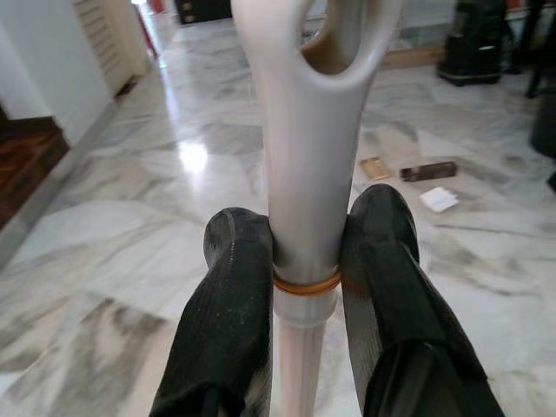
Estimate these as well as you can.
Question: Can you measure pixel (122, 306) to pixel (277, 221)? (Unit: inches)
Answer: 42.4 inches

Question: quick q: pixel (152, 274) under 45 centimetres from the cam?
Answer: No

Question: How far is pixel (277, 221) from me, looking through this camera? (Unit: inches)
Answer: 3.5 inches

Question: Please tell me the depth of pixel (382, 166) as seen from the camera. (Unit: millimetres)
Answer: 1421 millimetres

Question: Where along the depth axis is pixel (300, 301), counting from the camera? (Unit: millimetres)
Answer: 104 millimetres

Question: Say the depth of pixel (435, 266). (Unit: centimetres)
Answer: 101.6 centimetres

